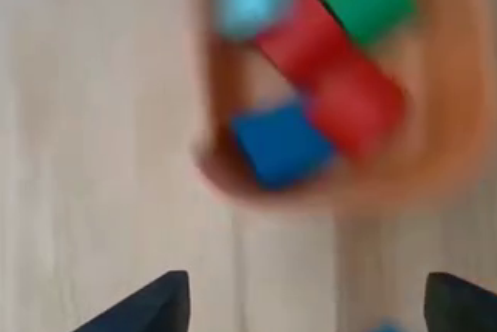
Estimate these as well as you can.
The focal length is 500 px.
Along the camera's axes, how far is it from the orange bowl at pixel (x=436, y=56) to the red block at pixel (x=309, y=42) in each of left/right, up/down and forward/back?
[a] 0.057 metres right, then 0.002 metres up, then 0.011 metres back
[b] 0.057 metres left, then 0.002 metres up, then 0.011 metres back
b

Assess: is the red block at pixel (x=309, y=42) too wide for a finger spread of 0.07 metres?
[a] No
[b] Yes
a

